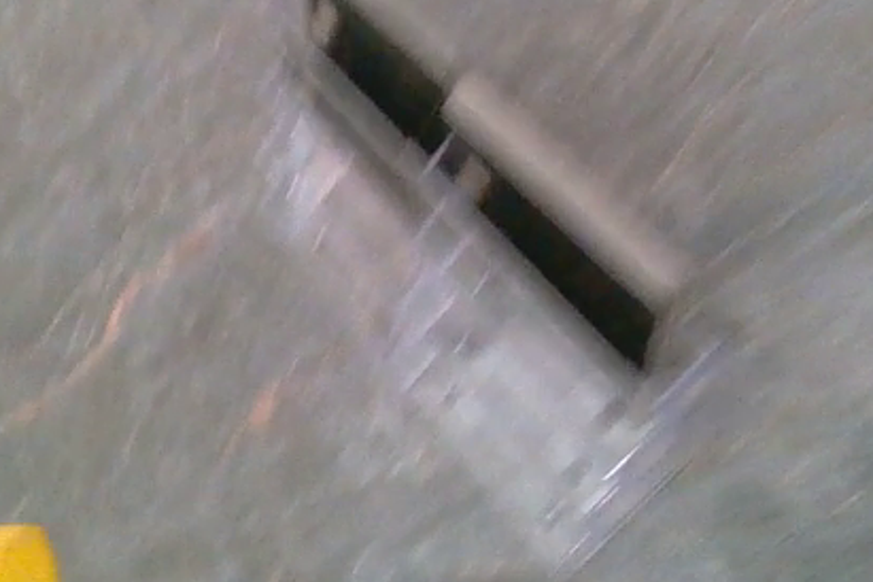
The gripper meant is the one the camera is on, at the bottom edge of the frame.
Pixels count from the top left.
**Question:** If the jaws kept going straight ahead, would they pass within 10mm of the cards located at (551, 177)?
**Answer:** No

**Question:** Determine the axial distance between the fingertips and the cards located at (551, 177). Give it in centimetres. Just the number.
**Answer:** 12.9

